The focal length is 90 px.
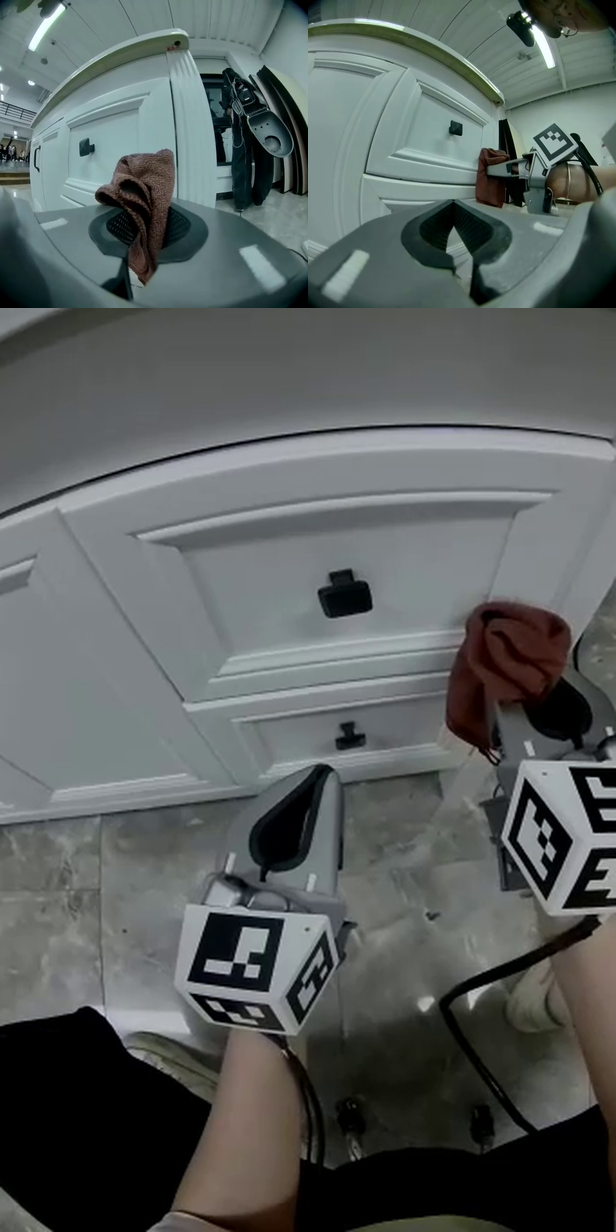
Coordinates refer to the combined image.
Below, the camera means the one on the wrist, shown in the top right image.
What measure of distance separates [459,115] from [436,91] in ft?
0.255

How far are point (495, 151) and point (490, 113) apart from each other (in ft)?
0.536

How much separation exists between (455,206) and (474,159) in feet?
0.515

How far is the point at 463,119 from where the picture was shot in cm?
22.5

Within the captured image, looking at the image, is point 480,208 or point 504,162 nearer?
point 480,208

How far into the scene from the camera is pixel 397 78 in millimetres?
119

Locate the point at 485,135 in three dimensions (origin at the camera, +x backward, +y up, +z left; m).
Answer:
(-0.277, 0.057, -0.074)

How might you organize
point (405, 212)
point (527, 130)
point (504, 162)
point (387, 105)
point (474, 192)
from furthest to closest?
point (527, 130) → point (474, 192) → point (504, 162) → point (387, 105) → point (405, 212)

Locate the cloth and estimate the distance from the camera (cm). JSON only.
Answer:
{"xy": [491, 178], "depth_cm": 21.7}

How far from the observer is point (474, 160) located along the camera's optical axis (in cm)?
24.0

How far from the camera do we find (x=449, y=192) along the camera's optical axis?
17.8 cm

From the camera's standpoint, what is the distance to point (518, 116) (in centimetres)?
240.6

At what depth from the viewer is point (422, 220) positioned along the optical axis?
0.056m

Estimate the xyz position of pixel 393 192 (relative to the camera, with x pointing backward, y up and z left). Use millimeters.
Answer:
(-111, -60, 104)

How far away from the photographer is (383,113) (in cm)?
10.8

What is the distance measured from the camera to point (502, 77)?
5.830ft

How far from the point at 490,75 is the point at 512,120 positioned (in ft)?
4.638
